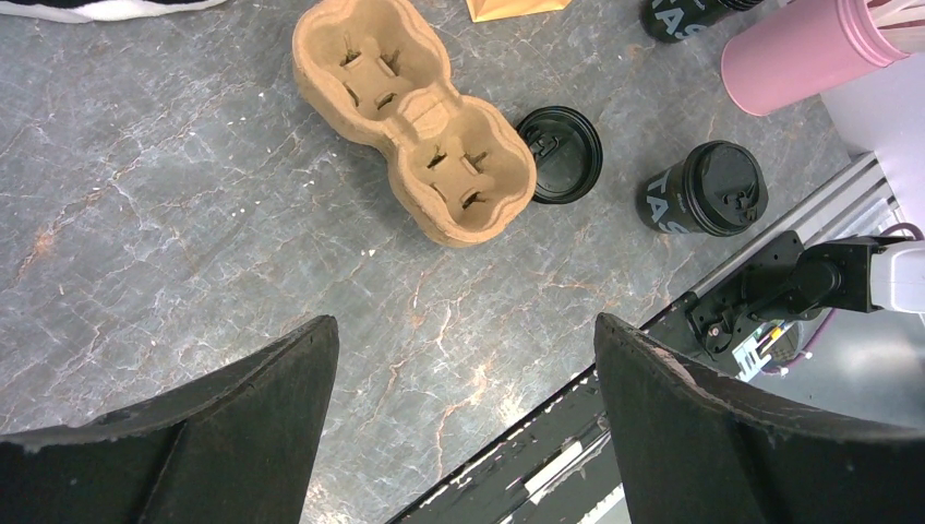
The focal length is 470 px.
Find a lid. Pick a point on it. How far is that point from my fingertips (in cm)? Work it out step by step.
Where the fingertips would meet: at (463, 322), depth ~ 14.9 cm
Lid: at (556, 131), depth ~ 45.9 cm
Ahead = object depth - fingertip depth = 45.9 - 14.9 = 31.0 cm
Right of the fingertips ~ 8.6 cm
Down from the fingertips ~ -14.7 cm
Distance = sqrt(ahead**2 + right**2 + down**2) = sqrt(31.0**2 + 8.6**2 + (-14.7)**2) = 35.4 cm
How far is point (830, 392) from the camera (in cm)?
59.1
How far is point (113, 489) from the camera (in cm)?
5.5
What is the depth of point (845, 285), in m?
0.431
